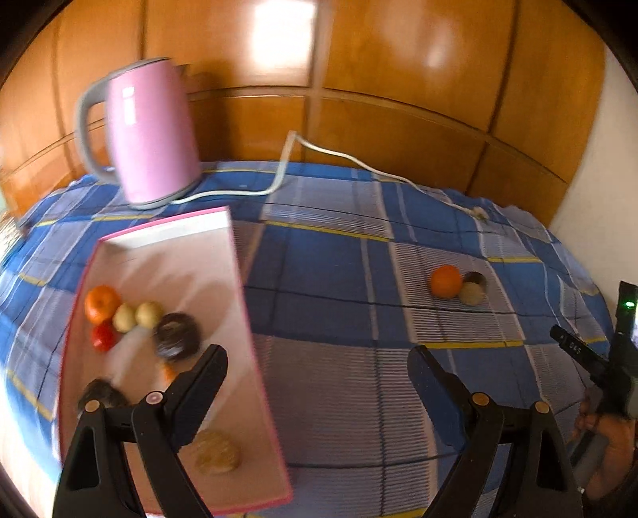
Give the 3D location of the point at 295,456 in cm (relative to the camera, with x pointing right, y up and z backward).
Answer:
(-1.5, -12.4, -13.7)

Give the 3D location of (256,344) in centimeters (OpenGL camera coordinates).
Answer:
(-5.1, -5.5, -19.6)

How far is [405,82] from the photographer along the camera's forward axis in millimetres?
325

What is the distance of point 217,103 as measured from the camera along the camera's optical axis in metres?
0.367

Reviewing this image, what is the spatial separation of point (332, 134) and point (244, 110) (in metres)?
0.182

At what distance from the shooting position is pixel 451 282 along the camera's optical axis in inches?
9.48

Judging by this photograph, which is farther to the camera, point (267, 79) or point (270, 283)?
point (267, 79)

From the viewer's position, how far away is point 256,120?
15.76 inches

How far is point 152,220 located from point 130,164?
98 millimetres

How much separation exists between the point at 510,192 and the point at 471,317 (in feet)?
1.534

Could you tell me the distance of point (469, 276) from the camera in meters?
0.249

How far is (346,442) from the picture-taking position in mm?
148

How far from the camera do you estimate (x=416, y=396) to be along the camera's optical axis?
177 millimetres

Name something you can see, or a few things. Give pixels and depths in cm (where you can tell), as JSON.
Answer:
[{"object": "pink electric kettle", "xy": [150, 132], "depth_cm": 24.1}, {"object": "pink tray", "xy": [239, 287]}, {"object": "red fruit", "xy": [105, 337]}]

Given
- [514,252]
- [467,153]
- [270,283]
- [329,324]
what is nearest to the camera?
[329,324]

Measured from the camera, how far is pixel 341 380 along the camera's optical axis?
0.184m

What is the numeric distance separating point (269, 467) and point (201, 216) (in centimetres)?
27.0

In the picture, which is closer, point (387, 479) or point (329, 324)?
point (387, 479)
